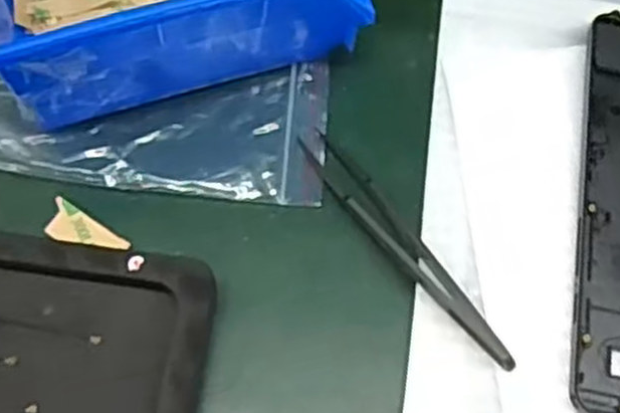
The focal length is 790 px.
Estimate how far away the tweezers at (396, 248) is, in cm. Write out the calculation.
Edges: (305, 139), (508, 371)
Physical span across the view ~ 11.3 cm
Span in pixels = sqrt((508 - 305)**2 + (371 - 139)**2) = 308 px
Distance from the camera = focal length * physical span / span in pixels = 790 * 11.3 / 308 = 29.0 cm
